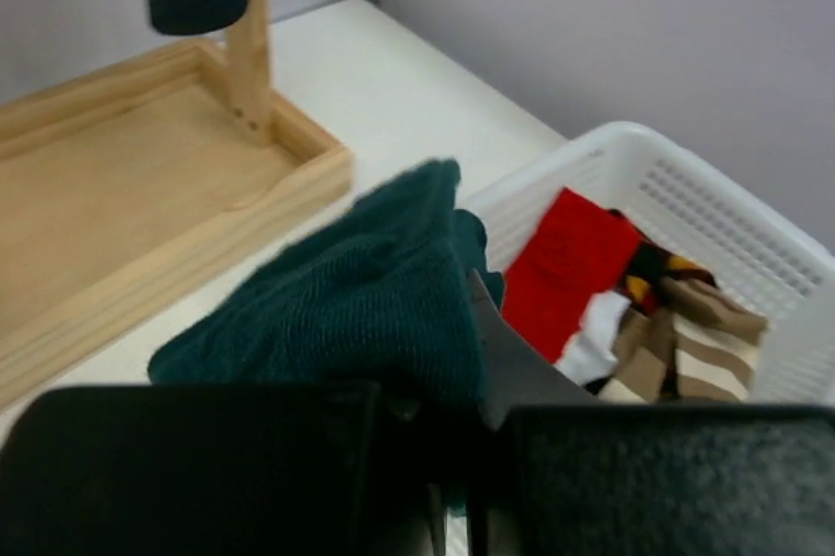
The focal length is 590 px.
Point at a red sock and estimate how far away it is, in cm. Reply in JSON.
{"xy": [581, 249], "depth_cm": 48.0}
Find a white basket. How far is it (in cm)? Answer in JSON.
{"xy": [829, 320], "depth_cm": 45.1}
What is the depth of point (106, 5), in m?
0.609
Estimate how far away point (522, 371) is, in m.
0.085
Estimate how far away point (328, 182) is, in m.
0.531
